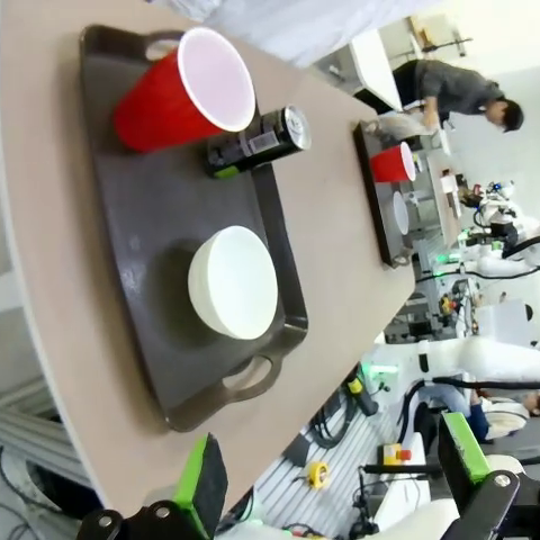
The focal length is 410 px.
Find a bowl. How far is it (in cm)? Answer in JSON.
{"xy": [233, 281], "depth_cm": 38.5}
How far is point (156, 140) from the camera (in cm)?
33.4
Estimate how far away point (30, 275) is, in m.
0.250
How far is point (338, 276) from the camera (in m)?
0.759
